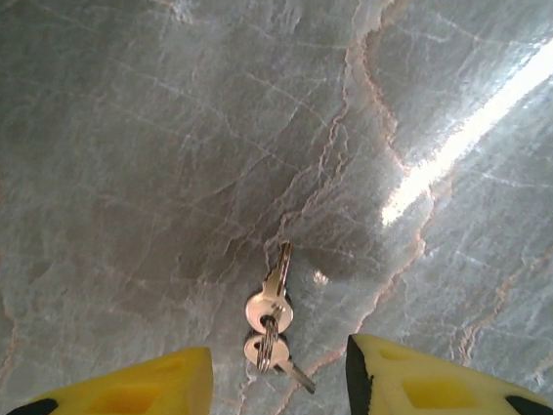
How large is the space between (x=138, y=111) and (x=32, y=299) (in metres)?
0.068

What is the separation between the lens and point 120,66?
3.58 inches

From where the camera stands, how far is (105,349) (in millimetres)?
121

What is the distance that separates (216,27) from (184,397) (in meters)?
0.078

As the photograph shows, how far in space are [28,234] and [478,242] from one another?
126mm

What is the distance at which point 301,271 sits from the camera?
0.110m

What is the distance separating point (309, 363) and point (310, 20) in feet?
0.325

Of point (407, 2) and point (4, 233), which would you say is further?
point (4, 233)

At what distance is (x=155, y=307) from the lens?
0.115 m

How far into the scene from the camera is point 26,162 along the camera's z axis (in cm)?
9.9

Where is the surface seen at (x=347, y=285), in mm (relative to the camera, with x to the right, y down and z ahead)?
(21, 23, 112)

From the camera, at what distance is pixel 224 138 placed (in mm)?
97

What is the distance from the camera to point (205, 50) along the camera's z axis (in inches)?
3.52

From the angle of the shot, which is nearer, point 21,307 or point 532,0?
point 532,0

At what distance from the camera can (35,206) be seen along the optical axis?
0.104 m

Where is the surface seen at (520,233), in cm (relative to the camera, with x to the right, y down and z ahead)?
(6.7, 0.7, 10.5)

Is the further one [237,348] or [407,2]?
[237,348]

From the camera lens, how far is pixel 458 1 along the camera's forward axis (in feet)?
0.280

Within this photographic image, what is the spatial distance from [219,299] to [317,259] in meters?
0.032

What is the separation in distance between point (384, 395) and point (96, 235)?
0.277 feet

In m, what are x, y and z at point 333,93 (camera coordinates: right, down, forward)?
(0.014, -0.027, 0.093)
